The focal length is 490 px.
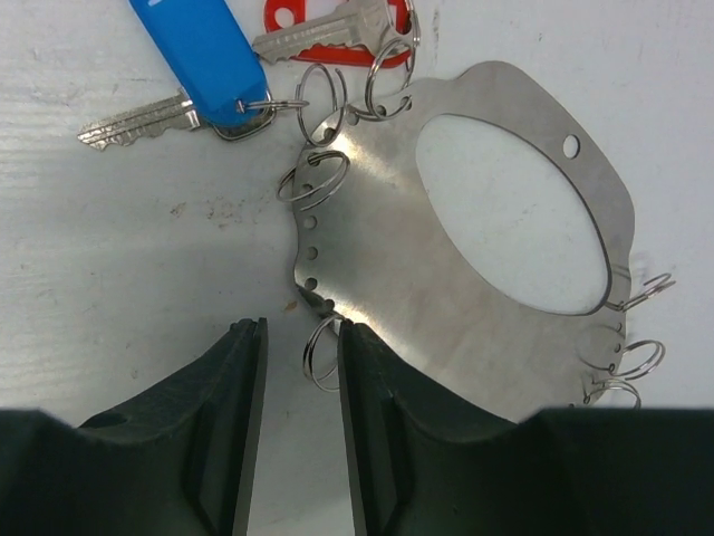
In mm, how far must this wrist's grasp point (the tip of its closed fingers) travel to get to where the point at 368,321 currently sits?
29

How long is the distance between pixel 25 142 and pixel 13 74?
0.054 feet

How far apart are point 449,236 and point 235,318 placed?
80 millimetres

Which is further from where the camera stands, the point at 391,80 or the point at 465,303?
the point at 465,303

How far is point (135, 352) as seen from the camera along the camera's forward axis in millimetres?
135

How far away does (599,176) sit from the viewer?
0.669ft

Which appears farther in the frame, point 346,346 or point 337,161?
point 337,161

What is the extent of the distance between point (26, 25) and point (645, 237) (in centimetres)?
24.0

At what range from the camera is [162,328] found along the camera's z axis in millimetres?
137

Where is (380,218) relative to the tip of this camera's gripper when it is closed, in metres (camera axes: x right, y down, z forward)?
(0.025, -0.034, 0.014)

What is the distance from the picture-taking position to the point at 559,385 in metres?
0.214

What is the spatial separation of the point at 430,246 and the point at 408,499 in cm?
12.1

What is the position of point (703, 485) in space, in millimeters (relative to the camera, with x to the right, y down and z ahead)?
(22, 14, 33)

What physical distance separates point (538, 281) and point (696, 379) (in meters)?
0.128

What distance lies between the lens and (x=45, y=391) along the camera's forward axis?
12.6 cm

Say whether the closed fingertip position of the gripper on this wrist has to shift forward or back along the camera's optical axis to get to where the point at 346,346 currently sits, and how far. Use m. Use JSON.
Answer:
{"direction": "back", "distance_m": 0.019}

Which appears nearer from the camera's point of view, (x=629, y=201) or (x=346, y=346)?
(x=346, y=346)

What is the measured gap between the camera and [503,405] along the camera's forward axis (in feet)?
0.666

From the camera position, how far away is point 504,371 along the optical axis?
7.86 inches

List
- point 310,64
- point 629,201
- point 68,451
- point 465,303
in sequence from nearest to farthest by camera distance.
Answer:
point 68,451, point 310,64, point 465,303, point 629,201

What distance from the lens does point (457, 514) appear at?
5.1cm

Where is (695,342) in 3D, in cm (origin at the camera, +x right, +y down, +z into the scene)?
(16.7, 3.7, 25.5)

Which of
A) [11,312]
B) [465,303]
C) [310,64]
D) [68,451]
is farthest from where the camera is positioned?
[465,303]

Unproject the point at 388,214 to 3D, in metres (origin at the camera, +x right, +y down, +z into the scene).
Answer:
(0.010, -0.018, 0.164)

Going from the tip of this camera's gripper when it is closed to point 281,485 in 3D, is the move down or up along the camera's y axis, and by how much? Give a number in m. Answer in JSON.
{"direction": "down", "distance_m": 0.057}

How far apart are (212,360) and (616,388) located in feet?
0.661

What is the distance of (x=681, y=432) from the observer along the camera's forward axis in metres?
0.036
